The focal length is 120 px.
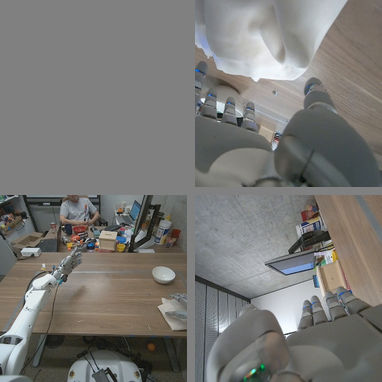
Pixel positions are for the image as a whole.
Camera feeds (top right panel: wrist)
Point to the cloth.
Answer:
[262, 30]

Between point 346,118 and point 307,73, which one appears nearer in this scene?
point 307,73

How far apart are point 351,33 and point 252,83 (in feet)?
0.71

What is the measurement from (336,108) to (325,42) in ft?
0.64

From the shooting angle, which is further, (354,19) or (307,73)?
(307,73)

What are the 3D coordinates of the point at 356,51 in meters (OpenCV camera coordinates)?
(0.081, -0.048, 0.187)

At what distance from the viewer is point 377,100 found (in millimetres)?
275

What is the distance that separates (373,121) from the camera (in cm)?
36.3

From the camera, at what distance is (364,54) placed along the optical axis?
7.43 inches

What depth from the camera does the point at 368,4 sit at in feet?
0.45

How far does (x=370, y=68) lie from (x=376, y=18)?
7.5 centimetres

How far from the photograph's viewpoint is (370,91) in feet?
0.84

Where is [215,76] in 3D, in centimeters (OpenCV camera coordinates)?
(-20.9, -4.6, 31.5)

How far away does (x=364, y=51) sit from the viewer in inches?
7.28

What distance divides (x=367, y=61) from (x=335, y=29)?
0.07 metres

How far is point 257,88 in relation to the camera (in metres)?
0.33

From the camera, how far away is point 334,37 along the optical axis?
0.17 m

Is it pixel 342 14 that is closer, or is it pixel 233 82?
pixel 342 14
